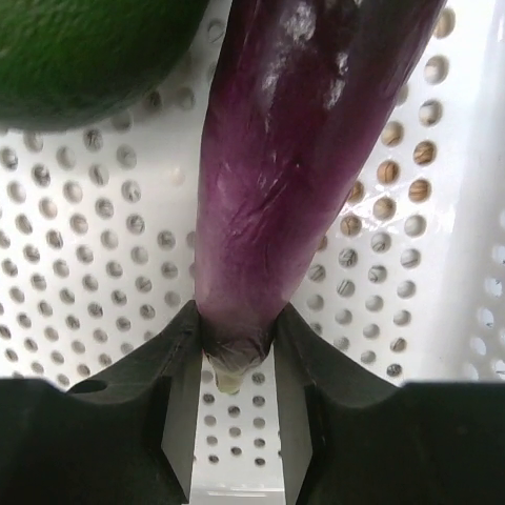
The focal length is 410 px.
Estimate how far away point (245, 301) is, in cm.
11.6
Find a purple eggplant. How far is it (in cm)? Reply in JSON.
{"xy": [311, 73], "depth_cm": 8.1}
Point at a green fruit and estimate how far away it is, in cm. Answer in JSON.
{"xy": [43, 65], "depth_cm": 8.2}
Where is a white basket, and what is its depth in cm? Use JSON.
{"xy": [49, 247], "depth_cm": 15.4}
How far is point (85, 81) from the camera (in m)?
0.088
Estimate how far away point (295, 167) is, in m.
0.092
